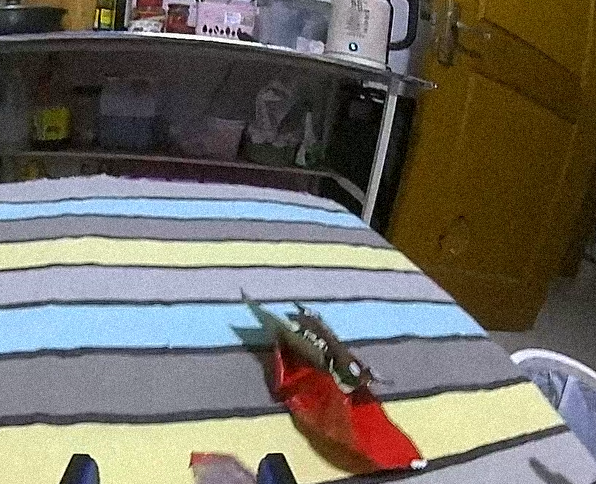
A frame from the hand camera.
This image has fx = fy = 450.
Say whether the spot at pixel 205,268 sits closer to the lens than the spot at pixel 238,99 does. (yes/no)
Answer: yes
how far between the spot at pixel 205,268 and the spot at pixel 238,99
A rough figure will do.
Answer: approximately 1.1 m
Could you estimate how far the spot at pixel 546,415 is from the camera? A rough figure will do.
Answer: approximately 0.3 m
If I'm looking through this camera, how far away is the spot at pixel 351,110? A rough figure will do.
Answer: approximately 1.4 m
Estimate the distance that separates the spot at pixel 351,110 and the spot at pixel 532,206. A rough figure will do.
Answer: approximately 0.7 m
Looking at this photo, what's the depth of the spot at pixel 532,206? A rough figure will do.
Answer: approximately 1.4 m
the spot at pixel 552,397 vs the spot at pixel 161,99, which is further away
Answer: the spot at pixel 161,99
